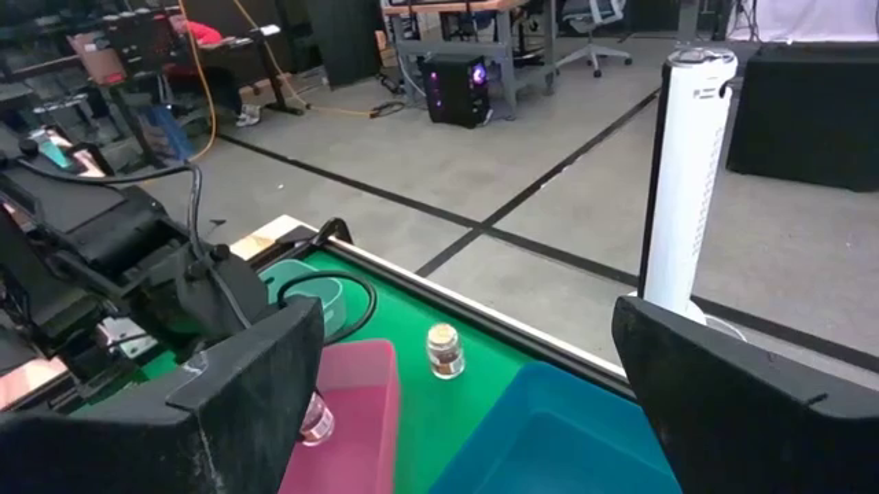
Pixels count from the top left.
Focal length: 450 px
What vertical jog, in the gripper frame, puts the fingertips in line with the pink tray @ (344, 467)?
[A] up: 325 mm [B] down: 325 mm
B

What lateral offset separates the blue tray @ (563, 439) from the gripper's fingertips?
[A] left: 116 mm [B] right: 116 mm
B

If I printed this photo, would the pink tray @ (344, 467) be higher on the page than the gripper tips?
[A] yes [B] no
B

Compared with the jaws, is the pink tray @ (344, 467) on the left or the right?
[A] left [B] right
A

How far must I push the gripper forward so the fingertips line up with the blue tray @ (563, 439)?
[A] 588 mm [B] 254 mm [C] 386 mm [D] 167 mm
B

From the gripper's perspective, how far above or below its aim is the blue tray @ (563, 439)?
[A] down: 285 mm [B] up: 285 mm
A

